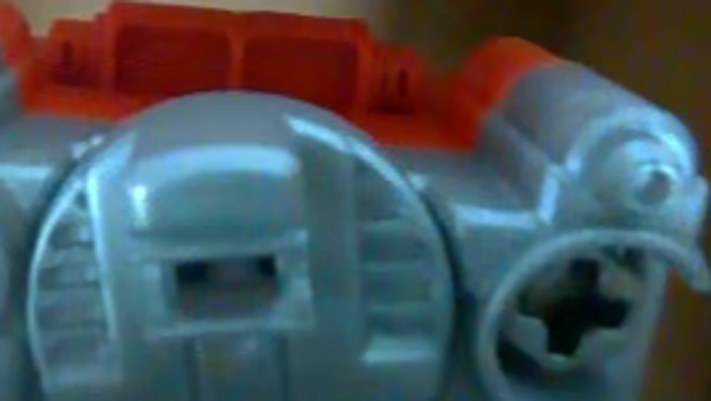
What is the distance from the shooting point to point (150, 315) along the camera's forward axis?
0.066m

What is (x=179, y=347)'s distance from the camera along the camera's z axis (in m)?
0.068

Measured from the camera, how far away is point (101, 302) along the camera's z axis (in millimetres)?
66

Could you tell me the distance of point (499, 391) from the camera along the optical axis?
70 mm

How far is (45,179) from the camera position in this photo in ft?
0.215

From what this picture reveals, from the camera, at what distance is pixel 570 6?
0.157 meters

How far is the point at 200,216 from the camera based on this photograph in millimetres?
63

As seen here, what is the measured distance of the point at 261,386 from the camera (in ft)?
0.229

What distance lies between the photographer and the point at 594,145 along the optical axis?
6.9 centimetres
